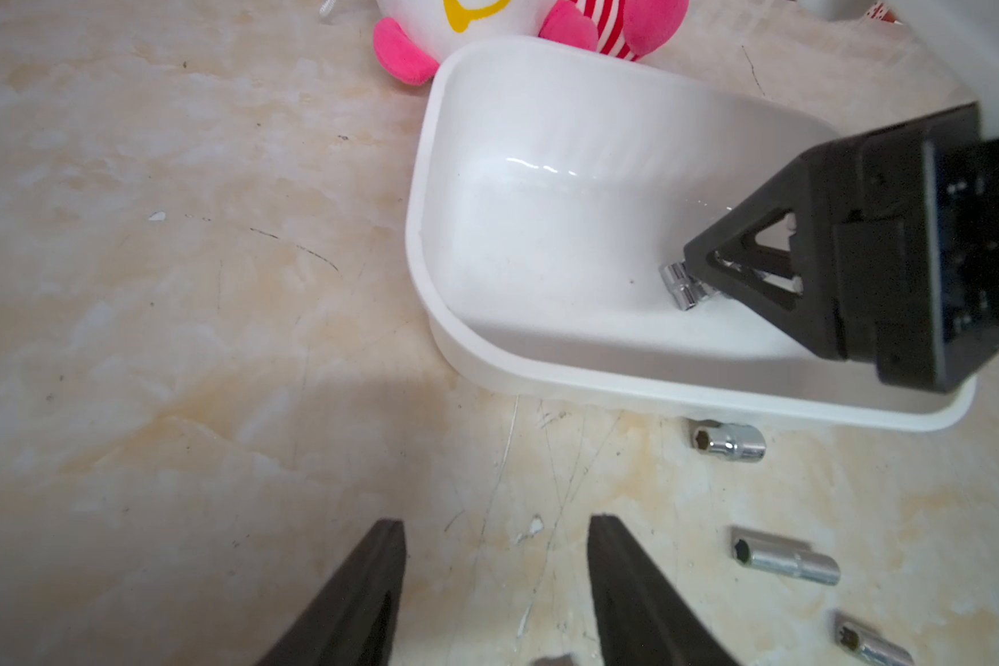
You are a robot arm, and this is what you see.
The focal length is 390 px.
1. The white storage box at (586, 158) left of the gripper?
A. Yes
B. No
B. No
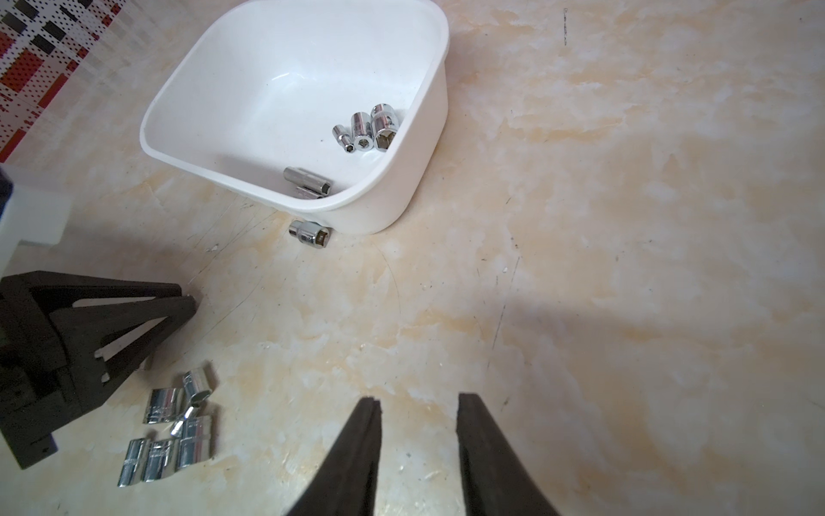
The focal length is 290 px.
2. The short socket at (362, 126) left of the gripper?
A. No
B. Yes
B. Yes
